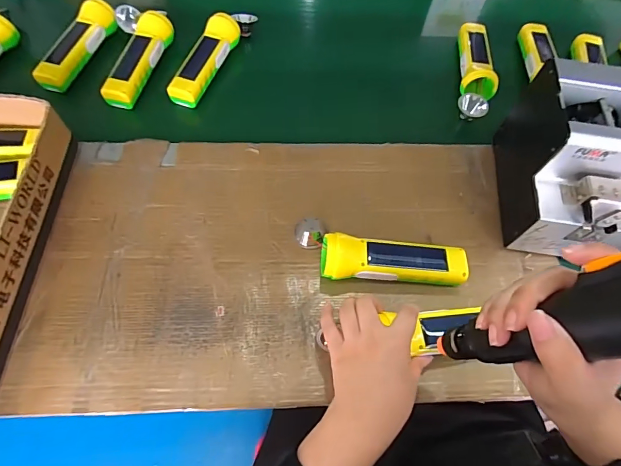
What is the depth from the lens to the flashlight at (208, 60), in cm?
58.7
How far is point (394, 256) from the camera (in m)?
0.409
